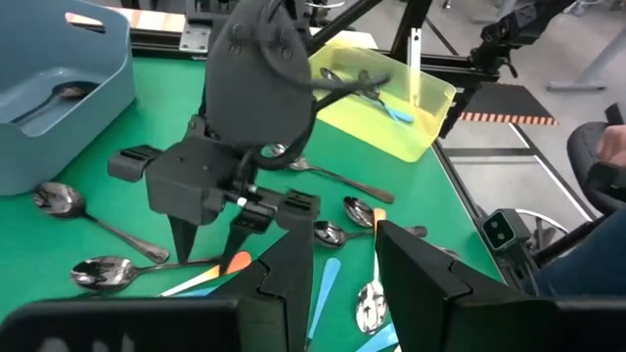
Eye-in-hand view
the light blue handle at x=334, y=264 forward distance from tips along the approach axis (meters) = 0.22
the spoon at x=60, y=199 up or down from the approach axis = down
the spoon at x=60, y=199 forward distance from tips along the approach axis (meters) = 0.22
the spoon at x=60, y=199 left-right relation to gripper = left
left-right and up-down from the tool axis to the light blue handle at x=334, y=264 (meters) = right by 0.01, down by 0.17
